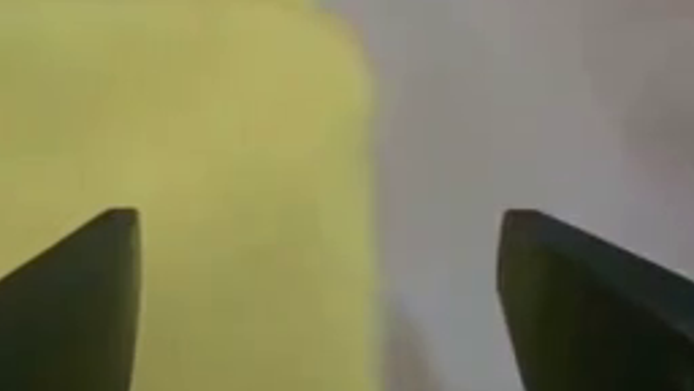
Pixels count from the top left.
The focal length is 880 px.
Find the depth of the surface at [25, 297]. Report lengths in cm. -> roughly 7.7 cm
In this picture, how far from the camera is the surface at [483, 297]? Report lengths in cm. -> roughly 16.4 cm
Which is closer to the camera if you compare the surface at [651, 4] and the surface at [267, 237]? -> the surface at [267, 237]
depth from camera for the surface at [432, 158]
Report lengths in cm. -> roughly 17.0 cm
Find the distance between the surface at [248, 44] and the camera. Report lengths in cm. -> roughly 16.1 cm
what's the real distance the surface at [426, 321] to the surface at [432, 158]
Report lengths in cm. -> roughly 3.0 cm
